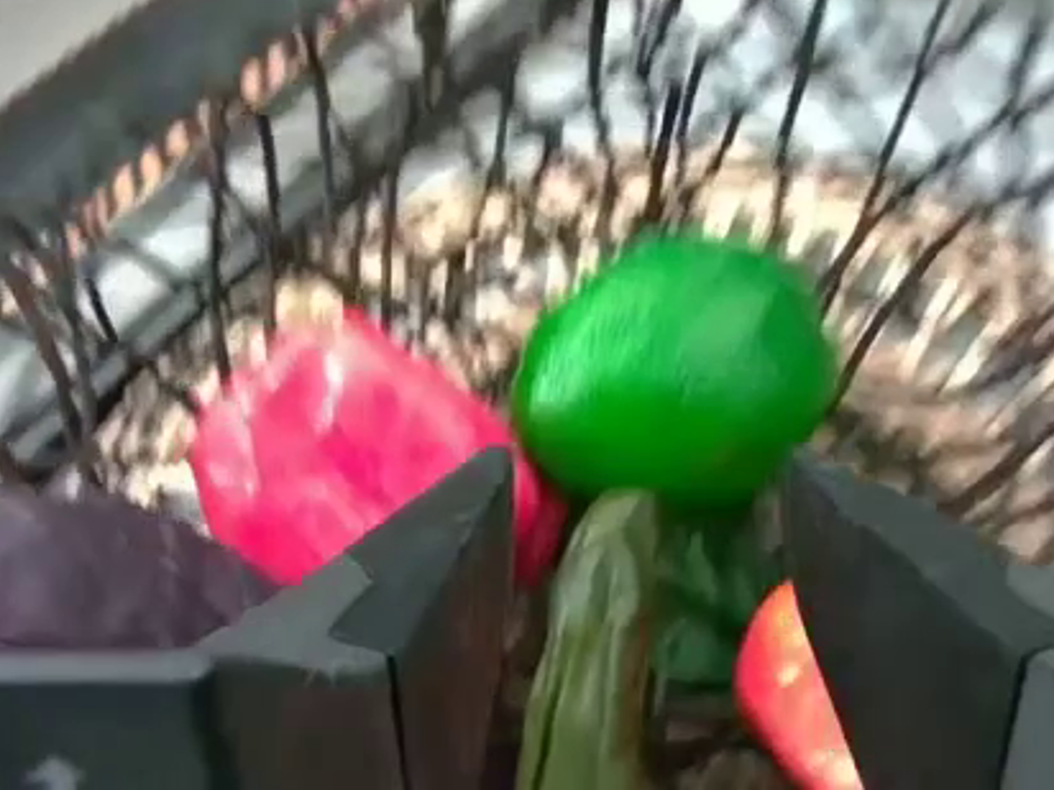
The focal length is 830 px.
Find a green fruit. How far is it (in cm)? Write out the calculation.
Pixel: (674, 392)
Edge pixels: (523, 356), (836, 383)
Size in pixels = √((836 - 523)² + (383 - 356)²) = 314 px
Actual size ≈ 7.4 cm
Distance from the camera = focal length · actual size / size in pixels = 830 · 7.4 / 314 = 19.6 cm
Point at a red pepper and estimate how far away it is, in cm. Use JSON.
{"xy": [781, 689], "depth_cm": 16.1}
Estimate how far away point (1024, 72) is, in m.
0.298
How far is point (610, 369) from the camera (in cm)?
18.1
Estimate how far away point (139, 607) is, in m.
0.138
